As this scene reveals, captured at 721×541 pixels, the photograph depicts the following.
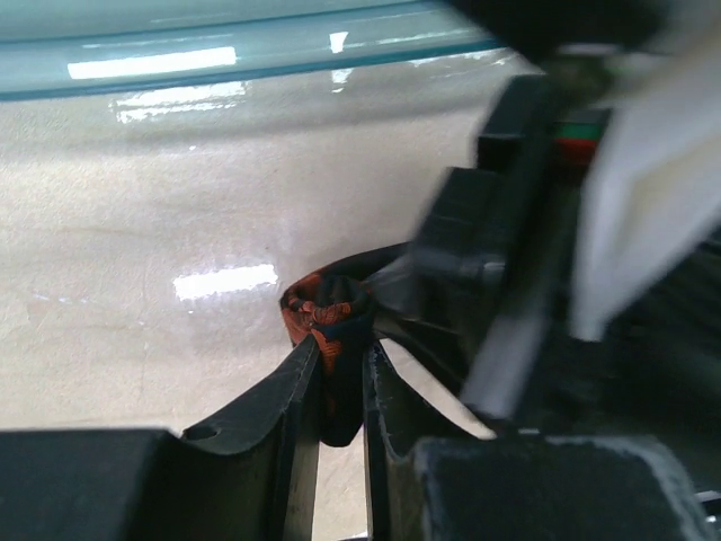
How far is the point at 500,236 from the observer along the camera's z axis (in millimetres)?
69

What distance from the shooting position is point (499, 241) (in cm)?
6.8

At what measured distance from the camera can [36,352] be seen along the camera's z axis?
0.642ft

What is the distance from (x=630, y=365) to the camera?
3.11 inches

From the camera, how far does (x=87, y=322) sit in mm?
194

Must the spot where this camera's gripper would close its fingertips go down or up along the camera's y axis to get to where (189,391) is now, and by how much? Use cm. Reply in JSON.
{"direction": "down", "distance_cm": 3.1}

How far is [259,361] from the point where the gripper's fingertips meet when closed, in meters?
0.07

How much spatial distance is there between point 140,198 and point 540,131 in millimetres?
161

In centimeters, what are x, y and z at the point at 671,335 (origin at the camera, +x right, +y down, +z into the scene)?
(5.3, 1.1, 7.5)

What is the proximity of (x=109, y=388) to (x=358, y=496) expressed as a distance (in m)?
0.14

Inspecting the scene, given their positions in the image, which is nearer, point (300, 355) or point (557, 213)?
point (557, 213)

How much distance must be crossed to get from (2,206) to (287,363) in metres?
0.15

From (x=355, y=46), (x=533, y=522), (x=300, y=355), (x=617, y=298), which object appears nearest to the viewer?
(x=533, y=522)

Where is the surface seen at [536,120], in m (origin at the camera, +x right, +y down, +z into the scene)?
(0.031, -0.028, 0.081)

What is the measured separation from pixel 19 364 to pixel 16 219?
2.65 inches

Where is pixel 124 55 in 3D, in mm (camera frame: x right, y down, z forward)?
(-55, -49, 98)

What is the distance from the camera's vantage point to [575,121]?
0.255 feet

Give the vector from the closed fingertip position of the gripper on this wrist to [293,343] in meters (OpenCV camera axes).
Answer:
(-0.019, 0.001, 0.012)

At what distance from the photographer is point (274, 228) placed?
18.8cm

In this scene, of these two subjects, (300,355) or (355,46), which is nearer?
(355,46)

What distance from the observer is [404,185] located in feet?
0.61

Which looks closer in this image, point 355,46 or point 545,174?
point 545,174

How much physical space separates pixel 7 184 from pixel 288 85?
120 millimetres

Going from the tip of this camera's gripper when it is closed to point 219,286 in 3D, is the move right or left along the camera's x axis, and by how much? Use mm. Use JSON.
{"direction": "left", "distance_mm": 57}

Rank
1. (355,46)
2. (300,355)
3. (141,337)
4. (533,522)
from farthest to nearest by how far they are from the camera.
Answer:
(141,337) → (300,355) → (355,46) → (533,522)

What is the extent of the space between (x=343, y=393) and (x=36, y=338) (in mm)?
156

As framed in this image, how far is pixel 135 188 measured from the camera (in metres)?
0.18
